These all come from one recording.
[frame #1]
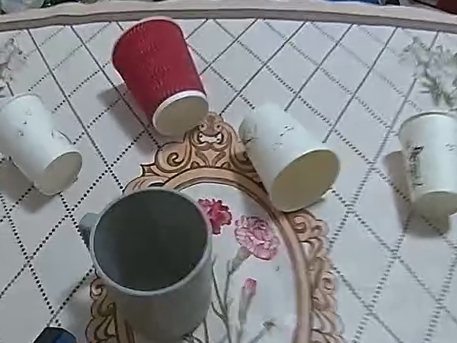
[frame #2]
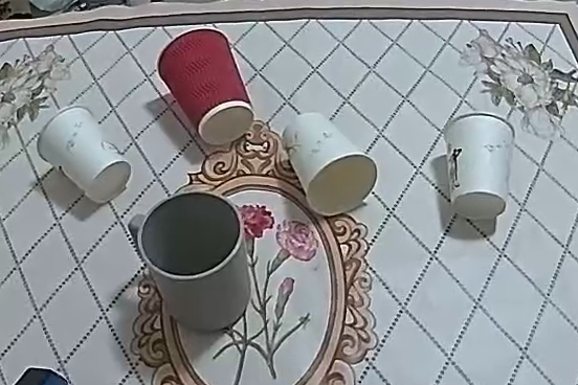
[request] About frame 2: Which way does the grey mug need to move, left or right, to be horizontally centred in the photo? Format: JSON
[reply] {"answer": "right"}
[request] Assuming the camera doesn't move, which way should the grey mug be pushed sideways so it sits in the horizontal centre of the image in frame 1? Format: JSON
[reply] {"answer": "right"}
